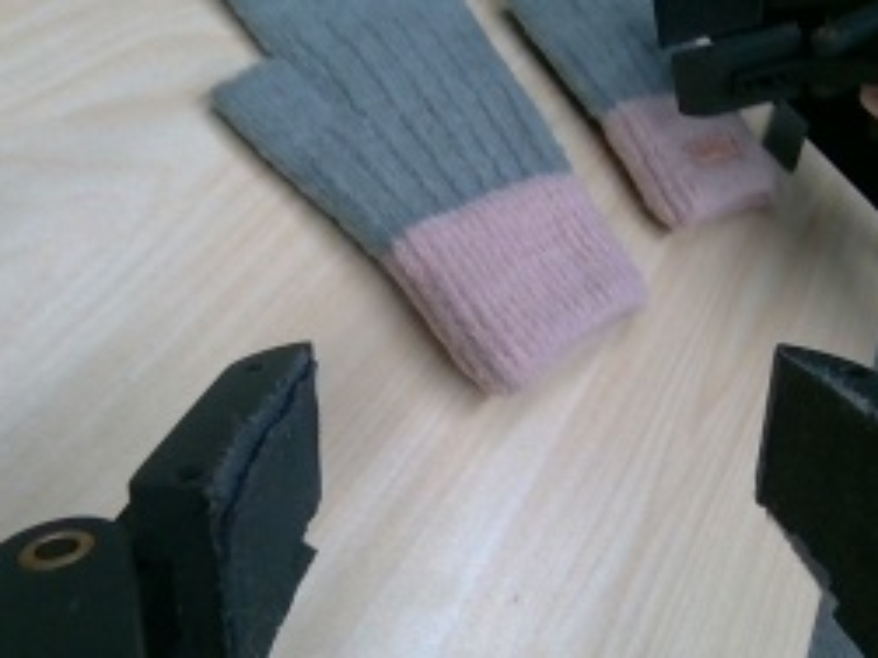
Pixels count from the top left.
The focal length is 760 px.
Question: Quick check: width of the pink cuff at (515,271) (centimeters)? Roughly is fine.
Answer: Just about 5 centimeters.

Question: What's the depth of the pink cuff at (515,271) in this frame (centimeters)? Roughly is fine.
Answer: I'd estimate 21 centimeters.

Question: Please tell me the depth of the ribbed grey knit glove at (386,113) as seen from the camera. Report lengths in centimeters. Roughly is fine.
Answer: Roughly 22 centimeters from the viewpoint.

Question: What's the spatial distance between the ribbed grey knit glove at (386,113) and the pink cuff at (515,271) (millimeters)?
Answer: About 62 millimeters apart.

